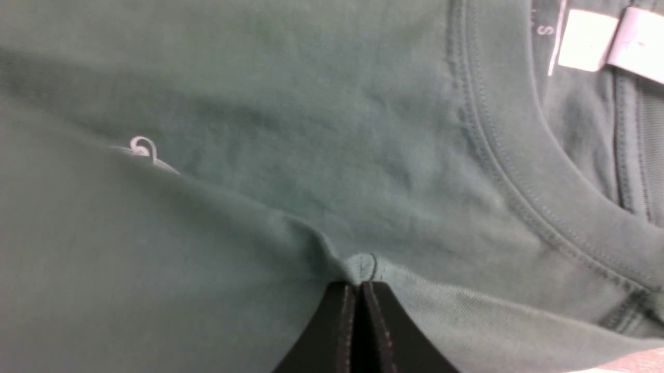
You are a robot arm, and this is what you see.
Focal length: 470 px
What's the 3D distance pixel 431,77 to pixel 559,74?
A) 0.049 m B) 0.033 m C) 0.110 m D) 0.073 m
A) 0.049 m
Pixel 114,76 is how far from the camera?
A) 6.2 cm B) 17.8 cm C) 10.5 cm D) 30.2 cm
B) 17.8 cm
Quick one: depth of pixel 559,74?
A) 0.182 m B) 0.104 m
A) 0.182 m
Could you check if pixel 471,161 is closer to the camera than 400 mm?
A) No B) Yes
B) Yes
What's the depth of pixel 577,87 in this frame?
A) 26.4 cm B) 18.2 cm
B) 18.2 cm
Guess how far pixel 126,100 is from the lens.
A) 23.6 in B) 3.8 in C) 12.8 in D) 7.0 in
D) 7.0 in
